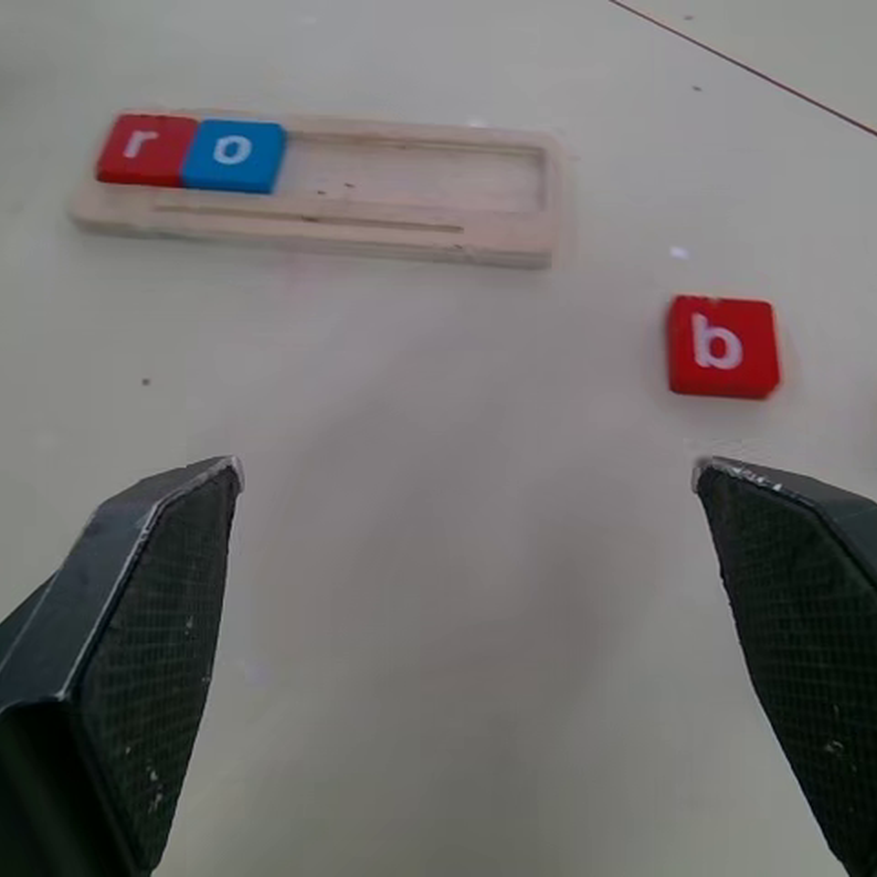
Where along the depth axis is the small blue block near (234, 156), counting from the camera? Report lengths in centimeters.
It's about 25.5 centimeters away.
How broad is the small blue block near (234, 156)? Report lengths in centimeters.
3.4 centimeters
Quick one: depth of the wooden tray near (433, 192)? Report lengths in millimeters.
About 260 millimeters from the camera.
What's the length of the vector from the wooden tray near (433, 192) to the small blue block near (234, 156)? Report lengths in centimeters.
Around 7.2 centimeters.
